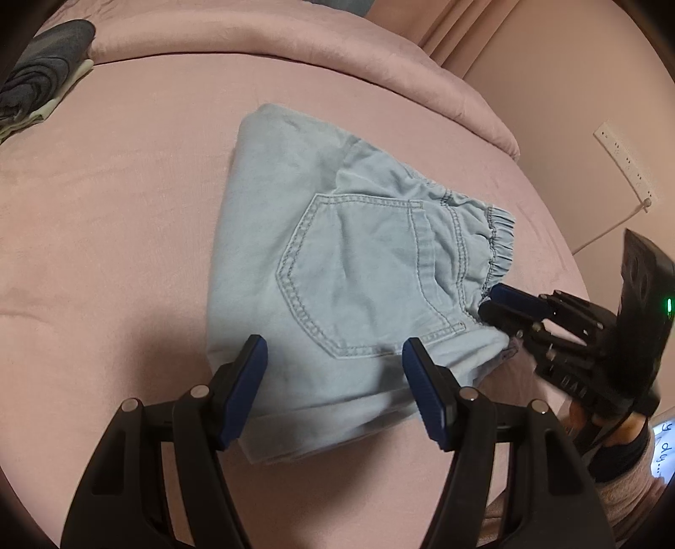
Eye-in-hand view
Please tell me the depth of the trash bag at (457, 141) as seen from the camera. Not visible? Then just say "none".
none
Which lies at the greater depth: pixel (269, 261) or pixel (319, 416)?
My answer is pixel (269, 261).
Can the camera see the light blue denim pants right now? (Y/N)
Y
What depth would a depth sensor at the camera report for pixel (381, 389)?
It's about 13.3 cm away.
